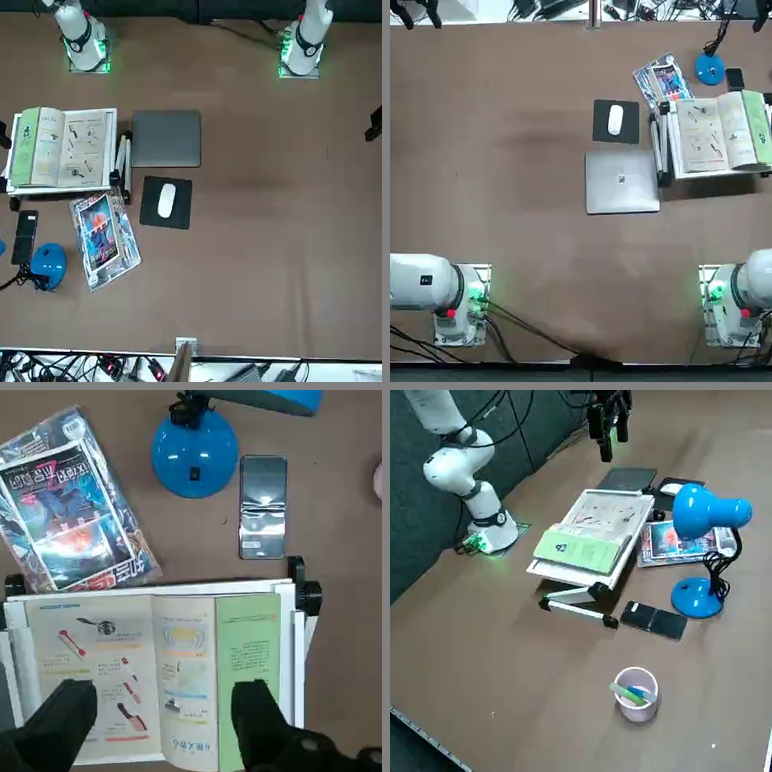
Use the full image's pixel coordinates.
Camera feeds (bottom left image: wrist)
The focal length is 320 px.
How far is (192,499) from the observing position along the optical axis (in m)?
0.537

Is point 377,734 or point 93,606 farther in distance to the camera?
point 377,734

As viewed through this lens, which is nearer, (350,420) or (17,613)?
(17,613)

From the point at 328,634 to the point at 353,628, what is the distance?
45mm

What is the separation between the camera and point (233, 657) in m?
0.406

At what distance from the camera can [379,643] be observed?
57.9 centimetres

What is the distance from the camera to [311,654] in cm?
57.9

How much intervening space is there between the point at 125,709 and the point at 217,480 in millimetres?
379

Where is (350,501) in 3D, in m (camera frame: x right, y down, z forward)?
(0.266, -0.134, 0.541)

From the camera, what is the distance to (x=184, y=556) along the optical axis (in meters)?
0.550

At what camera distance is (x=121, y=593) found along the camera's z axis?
1.426 ft

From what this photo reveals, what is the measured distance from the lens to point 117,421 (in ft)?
1.689

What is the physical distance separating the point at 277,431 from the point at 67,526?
0.371 m

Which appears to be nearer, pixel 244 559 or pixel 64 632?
pixel 64 632

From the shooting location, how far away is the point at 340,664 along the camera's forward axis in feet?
1.915

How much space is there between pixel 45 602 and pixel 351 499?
504mm

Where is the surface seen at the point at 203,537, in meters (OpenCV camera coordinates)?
(0.020, -0.073, 0.546)
